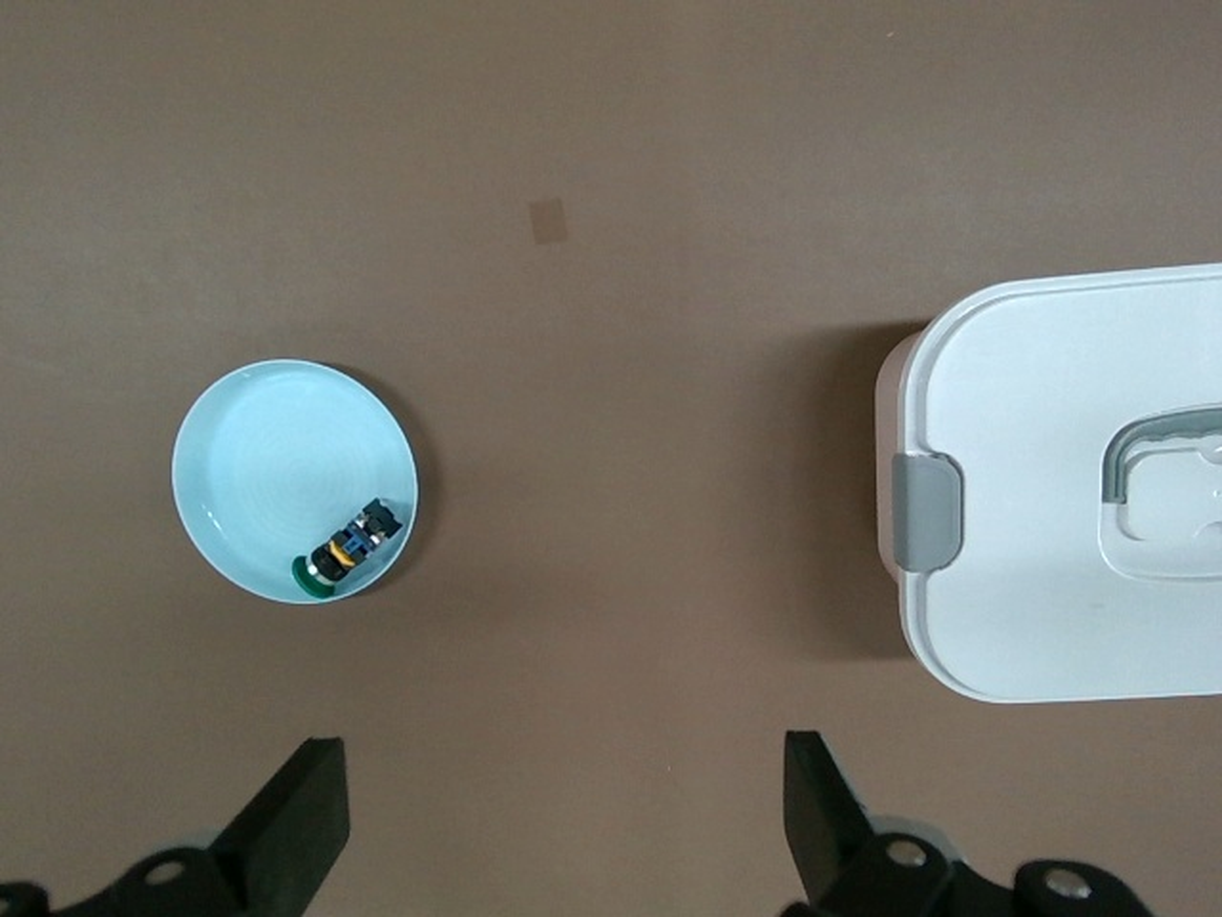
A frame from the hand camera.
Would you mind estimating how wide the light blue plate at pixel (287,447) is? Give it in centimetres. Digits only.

18.9

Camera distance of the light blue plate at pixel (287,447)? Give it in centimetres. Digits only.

56.4

